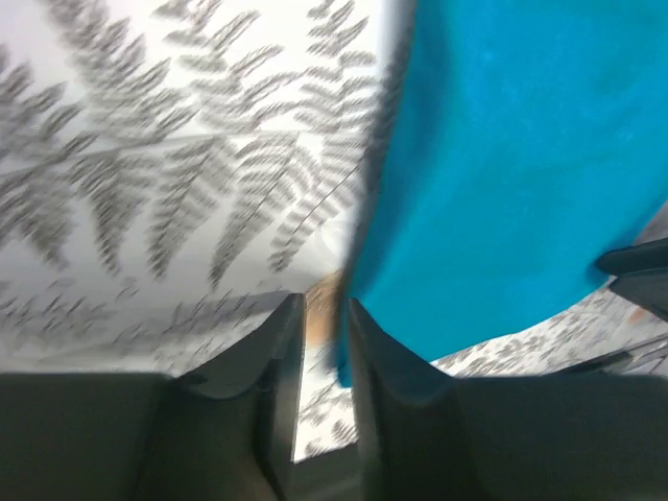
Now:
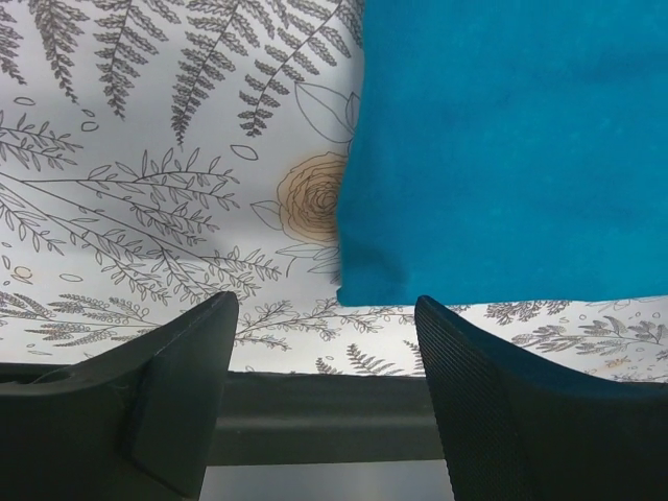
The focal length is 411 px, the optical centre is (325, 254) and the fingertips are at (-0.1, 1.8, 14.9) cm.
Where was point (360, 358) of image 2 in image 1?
[343, 431]
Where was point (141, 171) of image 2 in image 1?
[172, 322]
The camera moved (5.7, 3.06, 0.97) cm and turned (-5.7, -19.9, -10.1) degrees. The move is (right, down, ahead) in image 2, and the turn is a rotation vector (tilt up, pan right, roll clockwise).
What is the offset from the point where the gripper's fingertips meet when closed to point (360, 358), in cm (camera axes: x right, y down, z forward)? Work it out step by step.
Match in image 1: (343, 431)
Lens distortion: small
Corrected for the turn = (343, 431) rotated by (5.7, 19.9, 10.1) degrees = (460, 407)
Disparity in x = 460 - 360 = 100 px
Pixels from centre = 460 - 325 = 135 px
Depth = (focal length × move right - pixels from centre × move ahead) / disparity = (411 × 5.7 - 135 × 0.97) / 100 = (2342.7 - 130.95) / 100 = 2211.75 / 100 = 22.1 cm
Right of the camera = (x - centre x) × depth / focal length = (360 - 325) × 22.1 / 411 = 1.9 cm
Down from the camera = (y - centre y) × depth / focal length = (358 - 254) × 22.1 / 411 = 5.6 cm
Offset = (right, down, depth) - fingertips = (1.9, 5.6, 22.1) - (-0.1, 1.8, 14.9) = (2.0, 3.8, 7.2) cm
If I closed now, would that point be between the fingertips? no
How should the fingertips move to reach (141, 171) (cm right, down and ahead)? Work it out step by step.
Match in image 1: (172, 322)
Lens distortion: small
Corrected for the turn = (172, 322) rotated by (5.7, 19.9, 10.1) degrees = (316, 264)
Disparity in x = 316 - 141 = 175 px
Pixels from centre = 316 - 325 = -9 px
Depth = (focal length × move right - pixels from centre × move ahead) / disparity = (411 × 5.7 - (-9) × 0.97) / 175 = (2342.7 - (-8.73)) / 175 = 2351.43 / 175 = 13.4 cm
Right of the camera = (x - centre x) × depth / focal length = (141 - 325) × 13.4 / 411 = -6.0 cm
Down from the camera = (y - centre y) × depth / focal length = (171 - 254) × 13.4 / 411 = -2.7 cm
Offset = (right, down, depth) - fingertips = (-6.0, -2.7, 13.4) - (-0.1, 1.8, 14.9) = (-5.9, -4.5, -1.5) cm
If I closed now, would that point be between the fingertips? no
